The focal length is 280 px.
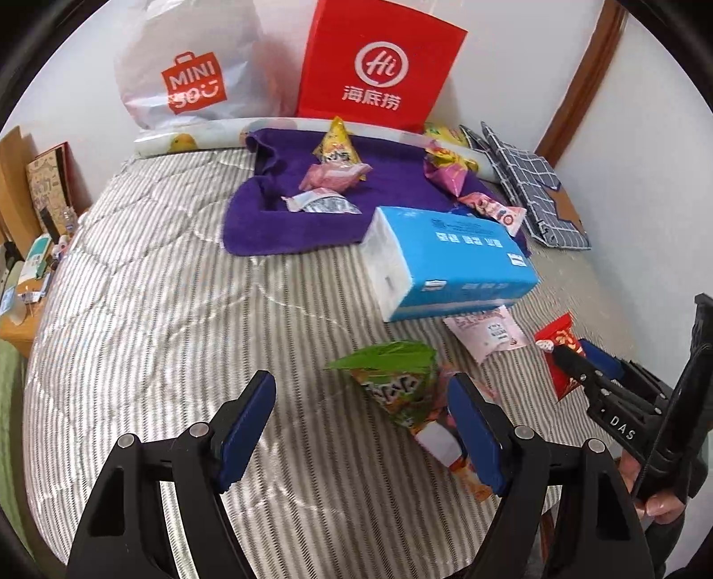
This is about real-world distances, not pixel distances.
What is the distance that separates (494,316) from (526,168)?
493 mm

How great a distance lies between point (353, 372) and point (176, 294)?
0.156m

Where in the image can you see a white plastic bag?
[191, 75]

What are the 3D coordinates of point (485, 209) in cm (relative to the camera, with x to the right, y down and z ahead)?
(17.4, -11.0, 33.4)

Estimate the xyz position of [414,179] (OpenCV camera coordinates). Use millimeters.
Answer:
(87, -167, 388)

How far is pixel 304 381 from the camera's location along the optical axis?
0.582ft

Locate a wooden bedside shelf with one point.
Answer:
[27, 325]

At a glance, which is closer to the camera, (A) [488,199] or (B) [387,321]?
(B) [387,321]

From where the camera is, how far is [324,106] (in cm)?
37.8

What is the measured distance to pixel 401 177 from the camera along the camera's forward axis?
15.03 inches

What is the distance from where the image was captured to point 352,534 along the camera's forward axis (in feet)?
0.391

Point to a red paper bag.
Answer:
(378, 66)

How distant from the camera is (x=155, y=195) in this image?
255mm

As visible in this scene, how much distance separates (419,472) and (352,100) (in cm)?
49.3

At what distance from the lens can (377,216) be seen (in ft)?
0.756

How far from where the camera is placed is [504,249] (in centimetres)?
23.6

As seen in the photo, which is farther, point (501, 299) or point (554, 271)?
point (554, 271)

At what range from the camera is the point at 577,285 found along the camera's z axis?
0.366 metres

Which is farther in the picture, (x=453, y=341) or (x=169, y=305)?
(x=453, y=341)

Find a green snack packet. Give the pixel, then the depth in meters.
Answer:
(396, 374), 0.152 meters

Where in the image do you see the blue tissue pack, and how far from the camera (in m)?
(454, 249), 0.210 m

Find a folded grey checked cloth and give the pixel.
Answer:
(535, 191)

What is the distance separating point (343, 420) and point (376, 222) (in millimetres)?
160
